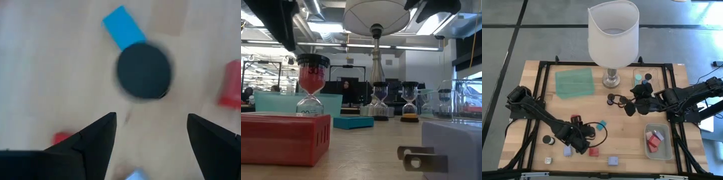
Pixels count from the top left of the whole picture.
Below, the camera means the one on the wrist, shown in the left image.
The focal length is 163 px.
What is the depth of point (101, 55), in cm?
23.6
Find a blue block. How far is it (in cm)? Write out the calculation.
Position in the image: (123, 27)
Edges: (111, 37), (134, 22)
Apparent size = √((134 − 111)² + (37 − 22)²) = 27 px
Real size ≈ 3.7 cm
Depth = focal length × real size ÷ apparent size = 163 × 3.7 ÷ 27 = 22.3 cm
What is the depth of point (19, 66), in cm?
25.5
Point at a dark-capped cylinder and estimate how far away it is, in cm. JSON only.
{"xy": [143, 70], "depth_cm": 12.6}
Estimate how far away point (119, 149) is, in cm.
22.6
